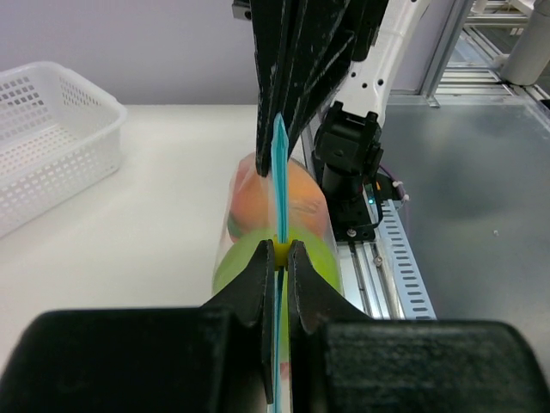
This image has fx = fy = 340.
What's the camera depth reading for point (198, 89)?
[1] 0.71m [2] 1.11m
1
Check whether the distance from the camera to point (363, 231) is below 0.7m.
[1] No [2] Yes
2
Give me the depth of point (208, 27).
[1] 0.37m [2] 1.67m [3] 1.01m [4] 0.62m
4
